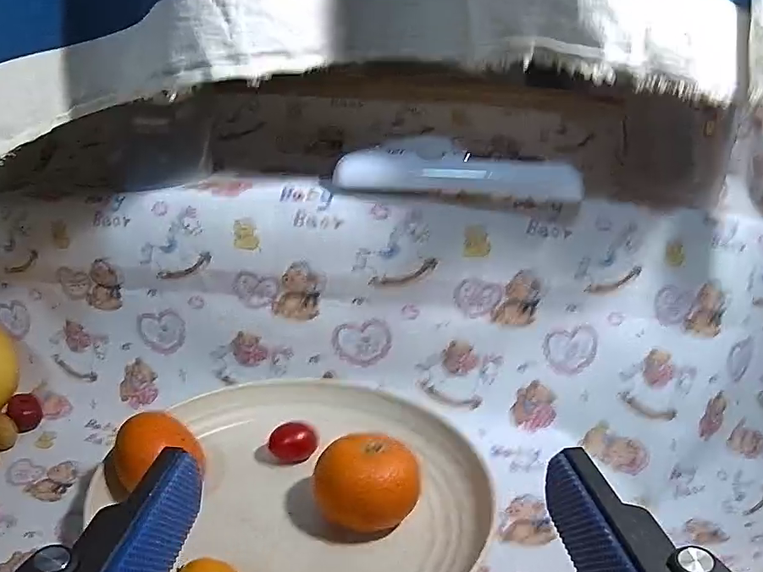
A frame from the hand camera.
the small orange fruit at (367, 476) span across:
0.05 meters
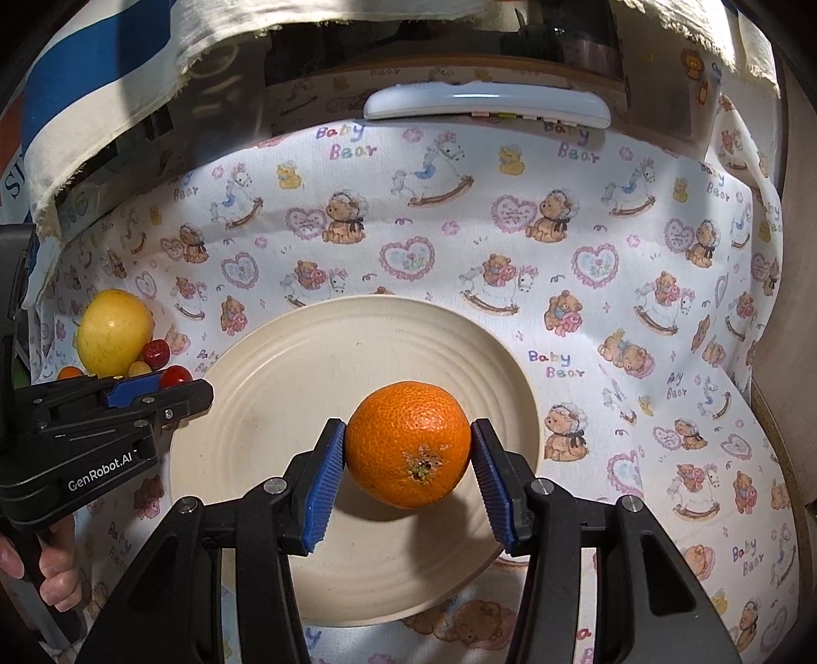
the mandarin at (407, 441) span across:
0.05 meters
